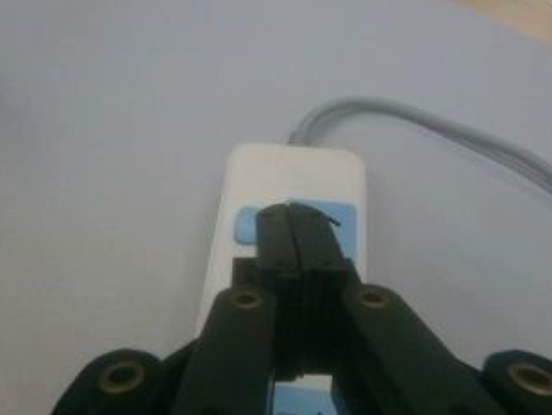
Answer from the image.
The distance between the camera and point <402, 337> comes out to 6.4 centimeters.
Measured from the camera, point <217, 174> is 23.3 centimeters away.
Of point <327, 355> and point <177, 220>, the one in front from the camera's view is point <327, 355>.
